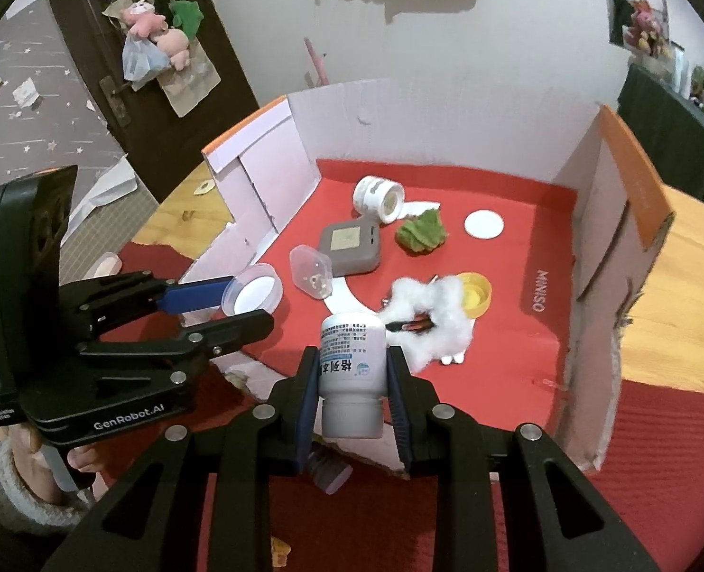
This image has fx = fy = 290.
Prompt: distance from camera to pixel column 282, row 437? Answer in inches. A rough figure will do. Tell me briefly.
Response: Relative to the camera, pixel column 282, row 437 sits at a depth of 3 in.

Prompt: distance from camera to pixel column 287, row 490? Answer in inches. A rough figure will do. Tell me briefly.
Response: Relative to the camera, pixel column 287, row 490 sits at a depth of 6 in.

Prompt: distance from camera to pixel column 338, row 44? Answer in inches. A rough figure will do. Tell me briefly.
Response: Relative to the camera, pixel column 338, row 44 sits at a depth of 38 in.

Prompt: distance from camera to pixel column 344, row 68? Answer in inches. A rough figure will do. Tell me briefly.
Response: Relative to the camera, pixel column 344, row 68 sits at a depth of 42 in.

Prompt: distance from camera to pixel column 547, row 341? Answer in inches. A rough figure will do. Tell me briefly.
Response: Relative to the camera, pixel column 547, row 341 sits at a depth of 6 in.

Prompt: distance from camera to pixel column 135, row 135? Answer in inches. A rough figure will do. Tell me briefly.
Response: Relative to the camera, pixel column 135, row 135 sits at a depth of 34 in.

